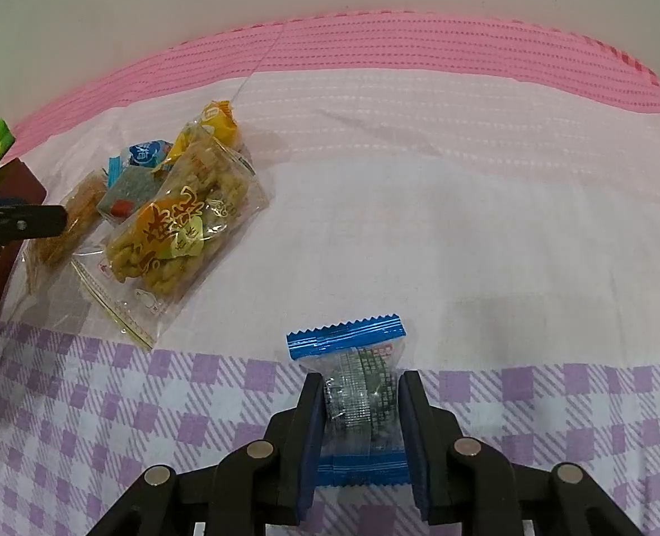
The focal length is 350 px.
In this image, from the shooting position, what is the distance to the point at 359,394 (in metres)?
0.109

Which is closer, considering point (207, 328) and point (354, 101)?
point (207, 328)

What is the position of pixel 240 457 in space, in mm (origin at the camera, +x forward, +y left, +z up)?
(72, 22, -45)

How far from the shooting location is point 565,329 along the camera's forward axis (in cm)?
12.4

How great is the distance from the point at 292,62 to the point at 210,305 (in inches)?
9.39

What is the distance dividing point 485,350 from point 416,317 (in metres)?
0.032

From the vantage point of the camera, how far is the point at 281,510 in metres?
0.061

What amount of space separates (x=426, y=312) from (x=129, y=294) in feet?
0.484

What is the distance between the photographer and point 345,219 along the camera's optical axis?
169mm

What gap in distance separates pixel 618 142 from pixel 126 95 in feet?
1.570

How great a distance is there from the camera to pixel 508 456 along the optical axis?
0.102m

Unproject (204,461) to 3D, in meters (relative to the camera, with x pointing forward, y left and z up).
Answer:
(0.115, 0.052, -0.075)

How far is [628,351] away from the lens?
0.112 m

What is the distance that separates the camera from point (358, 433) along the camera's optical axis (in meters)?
0.107

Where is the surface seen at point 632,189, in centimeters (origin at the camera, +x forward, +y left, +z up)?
(16.2, -20.2, 6.0)

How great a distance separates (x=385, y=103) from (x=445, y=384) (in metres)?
0.189

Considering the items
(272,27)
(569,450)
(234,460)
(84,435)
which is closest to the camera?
(234,460)

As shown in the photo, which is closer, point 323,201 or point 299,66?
point 323,201

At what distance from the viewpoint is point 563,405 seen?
107 millimetres

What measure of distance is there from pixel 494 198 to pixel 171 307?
0.570ft

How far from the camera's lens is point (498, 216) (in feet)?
0.523

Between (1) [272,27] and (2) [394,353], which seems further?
(1) [272,27]

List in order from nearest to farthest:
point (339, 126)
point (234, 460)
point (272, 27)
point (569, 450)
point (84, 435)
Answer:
point (234, 460) → point (569, 450) → point (84, 435) → point (339, 126) → point (272, 27)
